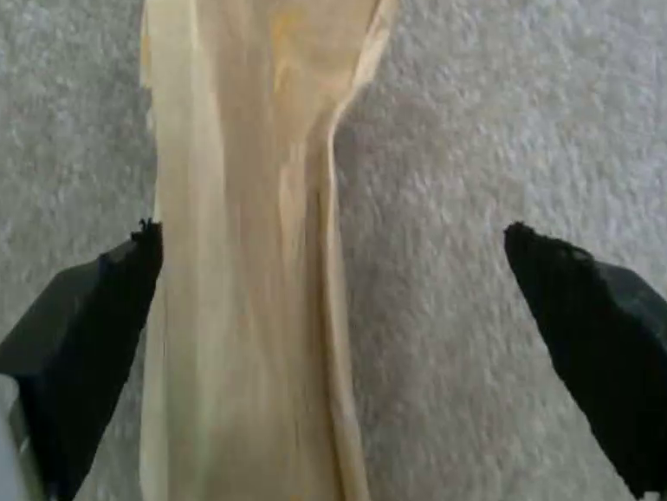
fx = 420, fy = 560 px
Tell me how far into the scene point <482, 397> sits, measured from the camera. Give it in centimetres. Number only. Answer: 15.2
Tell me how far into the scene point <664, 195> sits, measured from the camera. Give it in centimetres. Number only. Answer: 18.6
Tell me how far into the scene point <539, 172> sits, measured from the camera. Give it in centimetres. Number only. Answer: 17.2
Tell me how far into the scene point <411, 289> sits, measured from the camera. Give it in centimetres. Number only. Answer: 15.1
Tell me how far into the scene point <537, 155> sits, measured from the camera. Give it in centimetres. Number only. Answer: 17.3
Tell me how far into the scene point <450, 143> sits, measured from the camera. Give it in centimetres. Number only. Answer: 16.3
